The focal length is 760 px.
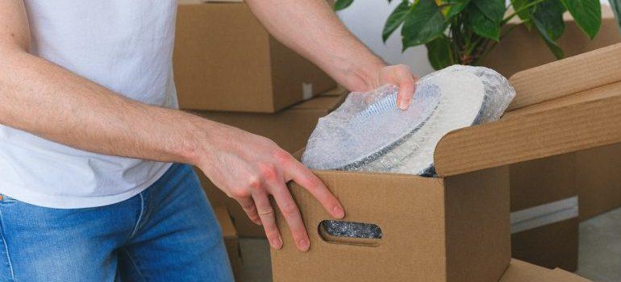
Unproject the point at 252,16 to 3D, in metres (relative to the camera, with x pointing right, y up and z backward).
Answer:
(-0.17, 0.36, -2.18)

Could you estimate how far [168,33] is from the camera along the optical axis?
1.13 m

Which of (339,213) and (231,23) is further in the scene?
(231,23)

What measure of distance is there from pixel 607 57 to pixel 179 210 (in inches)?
26.5

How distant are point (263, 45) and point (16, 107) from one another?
1362mm

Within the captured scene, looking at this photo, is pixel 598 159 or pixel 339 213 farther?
pixel 598 159

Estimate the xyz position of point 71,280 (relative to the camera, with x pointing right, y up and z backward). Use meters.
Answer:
(-0.33, -0.19, -1.04)

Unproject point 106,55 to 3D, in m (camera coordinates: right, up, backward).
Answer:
(-0.28, 0.12, -1.05)

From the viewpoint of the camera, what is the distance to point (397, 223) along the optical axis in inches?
30.2

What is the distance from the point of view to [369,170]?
0.84m

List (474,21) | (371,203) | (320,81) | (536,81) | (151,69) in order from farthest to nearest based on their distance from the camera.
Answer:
(320,81) > (474,21) > (151,69) > (536,81) > (371,203)

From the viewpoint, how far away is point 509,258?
3.20 ft

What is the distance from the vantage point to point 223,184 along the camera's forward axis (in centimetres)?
85

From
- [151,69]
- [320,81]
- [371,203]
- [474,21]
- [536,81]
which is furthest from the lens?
[320,81]

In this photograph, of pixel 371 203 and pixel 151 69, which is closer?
pixel 371 203

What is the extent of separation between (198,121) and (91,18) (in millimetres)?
280

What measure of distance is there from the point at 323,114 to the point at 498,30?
0.67 meters

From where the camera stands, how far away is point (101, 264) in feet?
3.52

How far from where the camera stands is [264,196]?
82cm

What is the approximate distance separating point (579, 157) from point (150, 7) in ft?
5.75

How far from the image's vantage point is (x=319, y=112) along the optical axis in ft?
7.72

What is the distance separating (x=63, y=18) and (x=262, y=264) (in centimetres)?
157

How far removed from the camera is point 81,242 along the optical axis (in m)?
1.04
